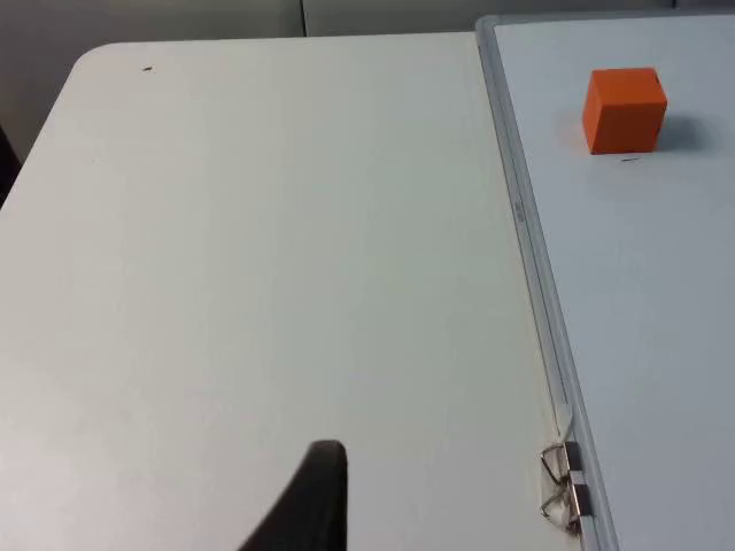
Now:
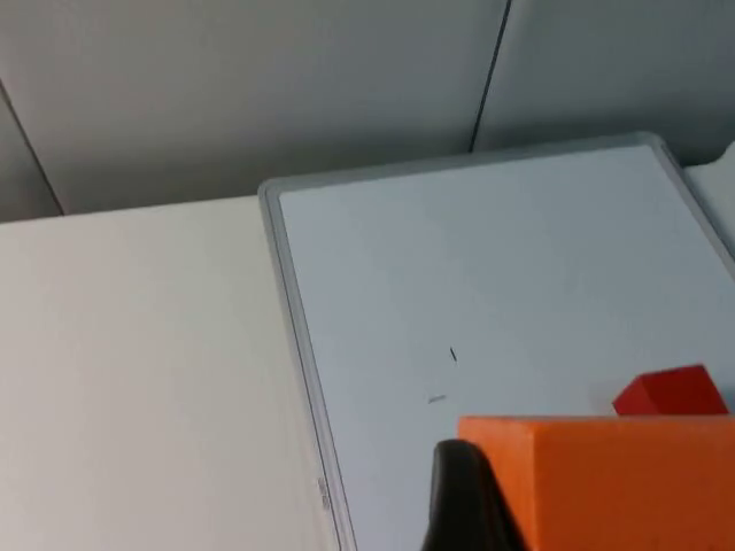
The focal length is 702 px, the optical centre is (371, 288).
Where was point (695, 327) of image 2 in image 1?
out of view
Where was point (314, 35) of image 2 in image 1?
out of view
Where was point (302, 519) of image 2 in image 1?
[498, 225]
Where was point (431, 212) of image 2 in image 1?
[630, 43]
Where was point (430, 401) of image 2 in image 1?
[620, 161]
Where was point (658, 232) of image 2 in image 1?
out of view
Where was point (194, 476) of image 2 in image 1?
[409, 191]
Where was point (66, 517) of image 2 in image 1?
[306, 203]
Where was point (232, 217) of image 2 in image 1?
[450, 41]
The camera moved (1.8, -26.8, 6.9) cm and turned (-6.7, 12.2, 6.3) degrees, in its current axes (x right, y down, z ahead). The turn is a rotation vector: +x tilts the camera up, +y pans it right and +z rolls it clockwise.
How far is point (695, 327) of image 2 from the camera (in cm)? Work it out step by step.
Match in image 1: out of view, so can't triangulate
Depth by eye ≈ 56.9 cm
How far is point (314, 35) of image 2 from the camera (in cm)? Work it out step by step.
Match in image 1: out of view, so can't triangulate
Depth by eye ≈ 55.1 cm
